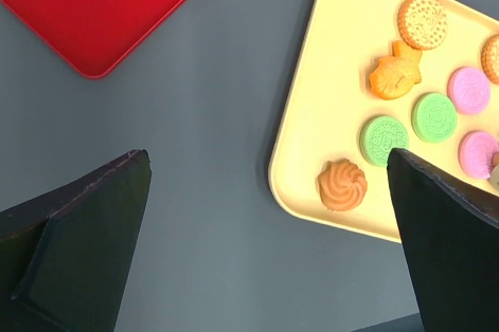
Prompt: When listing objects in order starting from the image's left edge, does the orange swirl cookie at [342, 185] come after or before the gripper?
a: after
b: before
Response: a

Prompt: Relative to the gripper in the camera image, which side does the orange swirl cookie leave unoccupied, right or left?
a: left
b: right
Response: a

